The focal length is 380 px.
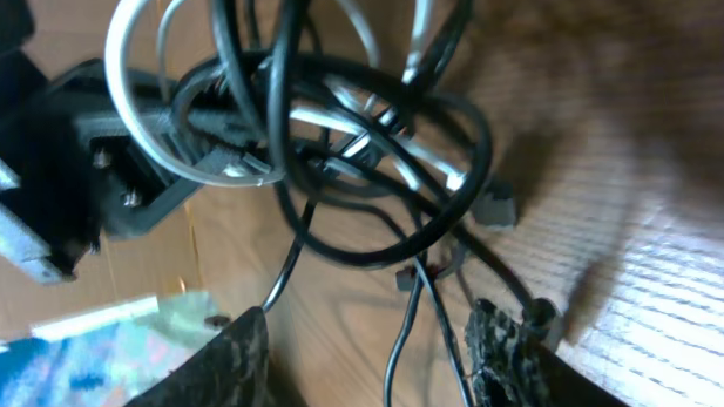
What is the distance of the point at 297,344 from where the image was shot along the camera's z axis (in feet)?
1.308

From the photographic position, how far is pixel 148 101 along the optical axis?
0.148 metres

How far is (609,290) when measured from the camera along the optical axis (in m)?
0.124

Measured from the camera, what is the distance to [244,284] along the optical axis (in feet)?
1.815

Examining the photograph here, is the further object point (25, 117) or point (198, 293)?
point (198, 293)

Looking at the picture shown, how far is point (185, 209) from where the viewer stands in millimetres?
934

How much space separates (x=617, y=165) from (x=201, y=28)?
0.563 meters

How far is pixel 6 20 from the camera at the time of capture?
5.44 inches

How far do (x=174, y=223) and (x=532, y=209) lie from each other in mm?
922

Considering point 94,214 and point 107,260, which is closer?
point 94,214

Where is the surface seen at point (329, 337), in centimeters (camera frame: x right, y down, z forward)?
(-2.8, 11.5, 32.6)

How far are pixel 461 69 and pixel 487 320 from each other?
113 mm

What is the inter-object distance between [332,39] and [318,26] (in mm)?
21

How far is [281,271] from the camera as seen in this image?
0.398 m

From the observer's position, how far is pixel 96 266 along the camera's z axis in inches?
32.37

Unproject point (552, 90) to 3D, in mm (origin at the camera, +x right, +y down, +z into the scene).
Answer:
(65, -38, 129)

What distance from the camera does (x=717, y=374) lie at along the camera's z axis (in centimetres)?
10.4

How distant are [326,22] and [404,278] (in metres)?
0.168

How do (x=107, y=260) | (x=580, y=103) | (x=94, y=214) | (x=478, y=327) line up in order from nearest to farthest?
(x=478, y=327), (x=580, y=103), (x=94, y=214), (x=107, y=260)

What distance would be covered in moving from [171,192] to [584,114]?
6.35 inches

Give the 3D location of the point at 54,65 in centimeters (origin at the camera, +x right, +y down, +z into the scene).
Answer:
(-58.7, -26.5, 71.4)

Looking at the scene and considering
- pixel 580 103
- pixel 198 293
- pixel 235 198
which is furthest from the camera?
pixel 198 293
